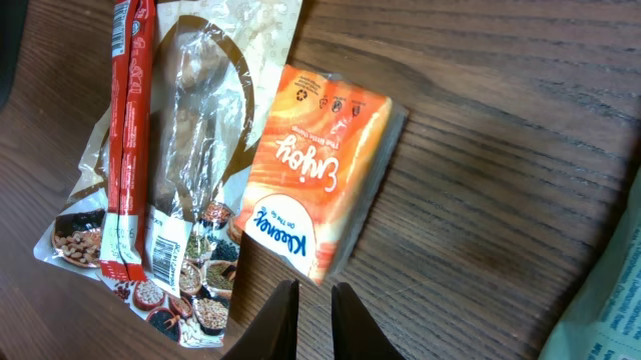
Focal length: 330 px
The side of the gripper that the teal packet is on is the right.
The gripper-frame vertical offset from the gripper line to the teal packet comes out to 4 millimeters down.
